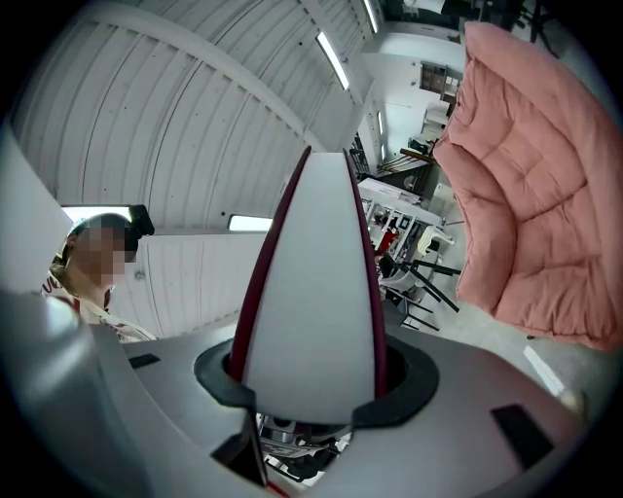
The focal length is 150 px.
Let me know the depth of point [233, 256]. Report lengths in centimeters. Depth: 229.3 cm.
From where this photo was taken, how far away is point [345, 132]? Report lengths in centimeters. 317.6 cm or so.
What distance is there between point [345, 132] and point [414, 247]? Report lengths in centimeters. It's about 327.9 cm.
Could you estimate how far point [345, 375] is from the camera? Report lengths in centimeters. I'd say 5.4 cm.
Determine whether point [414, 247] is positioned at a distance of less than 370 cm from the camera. Yep.
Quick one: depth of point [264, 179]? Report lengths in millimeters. Estimated at 2123 mm.
